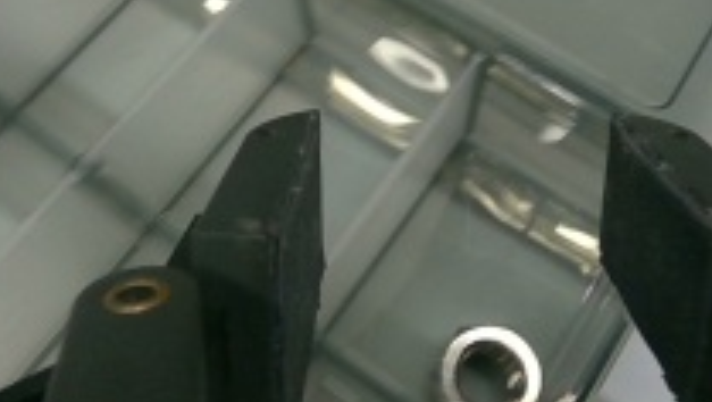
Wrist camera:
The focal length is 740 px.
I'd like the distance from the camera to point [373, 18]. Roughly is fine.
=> 19 cm
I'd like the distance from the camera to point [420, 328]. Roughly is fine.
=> 17 cm
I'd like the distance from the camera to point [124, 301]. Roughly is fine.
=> 7 cm
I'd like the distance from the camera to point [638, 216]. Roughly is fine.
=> 9 cm
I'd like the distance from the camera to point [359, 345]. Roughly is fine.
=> 17 cm
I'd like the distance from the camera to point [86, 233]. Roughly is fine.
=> 16 cm
